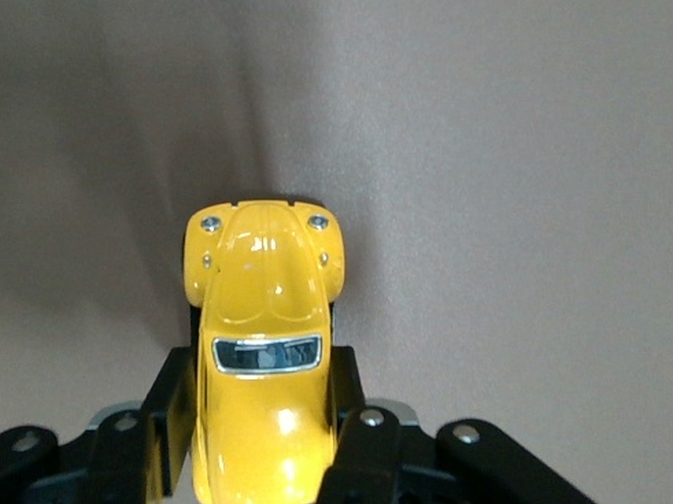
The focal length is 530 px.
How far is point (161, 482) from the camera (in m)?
0.12
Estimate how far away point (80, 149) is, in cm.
15.7
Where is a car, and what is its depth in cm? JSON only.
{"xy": [262, 259], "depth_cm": 14.4}
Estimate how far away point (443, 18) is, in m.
0.16
